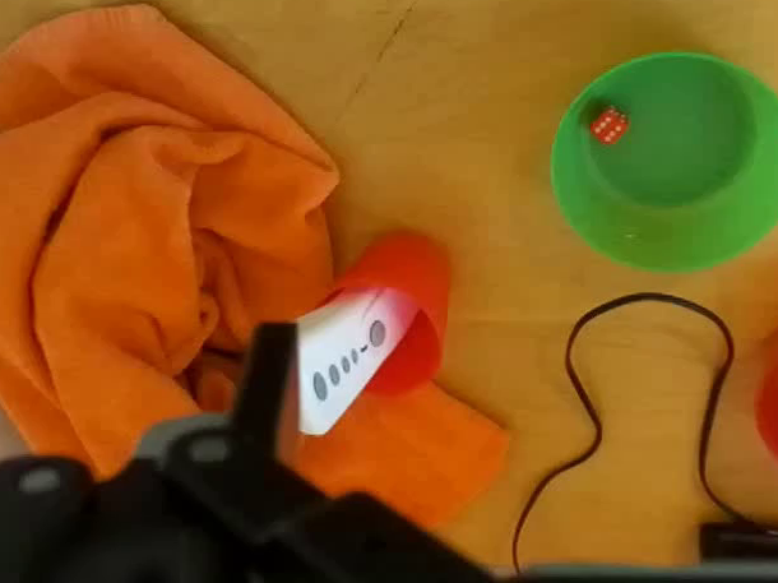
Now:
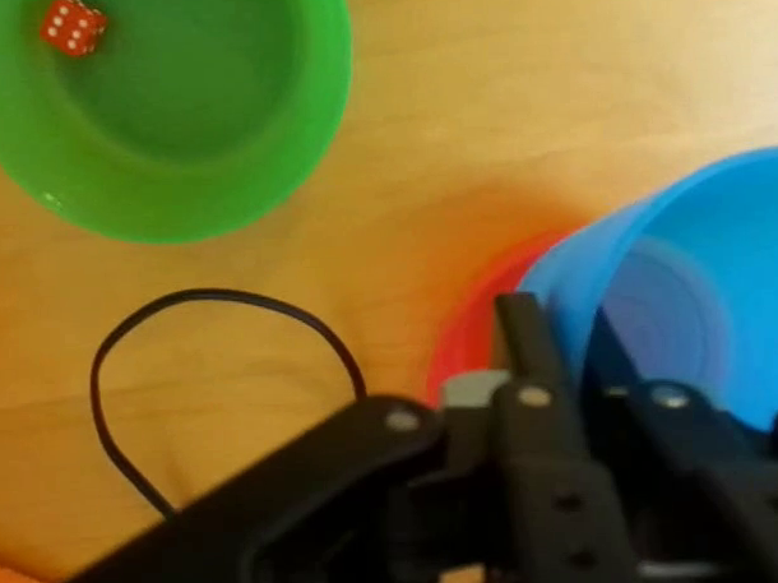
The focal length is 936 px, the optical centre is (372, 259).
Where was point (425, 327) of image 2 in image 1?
out of view
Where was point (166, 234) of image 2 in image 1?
[647, 263]
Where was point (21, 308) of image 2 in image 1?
[521, 267]
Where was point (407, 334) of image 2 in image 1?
[766, 327]
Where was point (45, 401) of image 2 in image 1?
[520, 321]
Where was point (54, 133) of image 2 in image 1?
[582, 185]
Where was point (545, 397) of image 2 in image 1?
on the gripper
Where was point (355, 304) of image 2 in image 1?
[736, 303]
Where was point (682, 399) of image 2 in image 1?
on the gripper
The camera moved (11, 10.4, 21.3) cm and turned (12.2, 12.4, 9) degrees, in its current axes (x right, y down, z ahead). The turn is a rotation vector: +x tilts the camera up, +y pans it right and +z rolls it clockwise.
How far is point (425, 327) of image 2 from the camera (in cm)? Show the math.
In image 1: out of view, so can't triangulate
Estimated depth ≈ 36.0 cm
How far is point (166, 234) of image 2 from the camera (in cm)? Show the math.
In image 1: (647, 263)
Lens distortion: small
With the camera's turn undone = (647, 263) rotated by (-12.2, -12.4, -9) degrees = (453, 434)
Shift in x = 453 - 166 = 287 px
Pixels from centre = 453 - 372 = 81 px
Depth = (focal length · move right - pixels from centre · move ahead) / shift = (936 · 11 - 81 · 21.3) / 287 = (10296 - 1725.3) / 287 = 8570.7 / 287 = 29.9 cm
